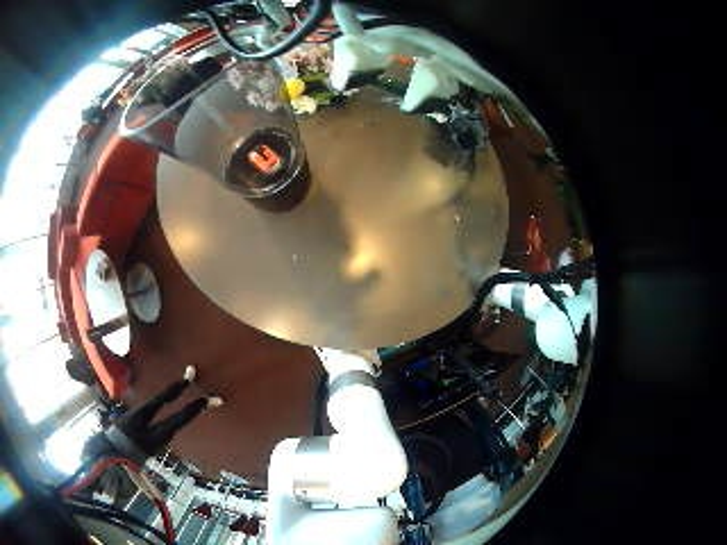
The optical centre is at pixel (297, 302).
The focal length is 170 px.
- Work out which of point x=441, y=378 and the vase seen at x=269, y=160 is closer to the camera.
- The vase seen at x=269, y=160.
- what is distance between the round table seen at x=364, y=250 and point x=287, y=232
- 14.1 cm.
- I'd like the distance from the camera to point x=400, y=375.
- 40.9 cm.
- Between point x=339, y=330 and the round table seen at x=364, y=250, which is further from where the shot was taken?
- Point x=339, y=330.
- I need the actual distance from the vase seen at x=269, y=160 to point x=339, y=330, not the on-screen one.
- 29.8 cm.
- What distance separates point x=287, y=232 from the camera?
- 29.2 cm.
